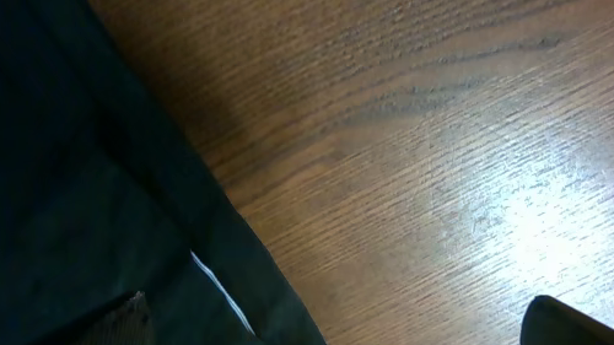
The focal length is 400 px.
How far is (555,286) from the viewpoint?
0.581 feet

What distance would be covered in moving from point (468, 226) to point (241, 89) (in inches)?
4.35

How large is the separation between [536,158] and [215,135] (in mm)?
132

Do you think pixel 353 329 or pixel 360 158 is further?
pixel 353 329

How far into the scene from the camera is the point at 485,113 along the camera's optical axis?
6.11 inches

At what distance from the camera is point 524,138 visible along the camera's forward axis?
0.519 feet

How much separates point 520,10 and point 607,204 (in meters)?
0.10

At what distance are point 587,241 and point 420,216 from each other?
81 millimetres

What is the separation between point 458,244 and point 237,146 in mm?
103

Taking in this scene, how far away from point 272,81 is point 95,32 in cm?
6.4

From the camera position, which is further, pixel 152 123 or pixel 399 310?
pixel 399 310

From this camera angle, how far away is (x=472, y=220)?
0.549 feet

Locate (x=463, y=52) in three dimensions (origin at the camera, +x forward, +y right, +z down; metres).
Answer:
(0.149, 0.061, -0.047)

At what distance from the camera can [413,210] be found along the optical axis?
165 mm

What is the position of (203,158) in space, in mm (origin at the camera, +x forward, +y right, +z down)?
(158, -40, -5)

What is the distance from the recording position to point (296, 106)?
0.15 metres

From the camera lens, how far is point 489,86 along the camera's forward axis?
0.500ft

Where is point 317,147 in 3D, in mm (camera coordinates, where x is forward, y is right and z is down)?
(158, 4, -10)

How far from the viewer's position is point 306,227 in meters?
0.17

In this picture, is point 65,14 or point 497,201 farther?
point 497,201

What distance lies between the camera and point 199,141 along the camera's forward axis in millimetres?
156
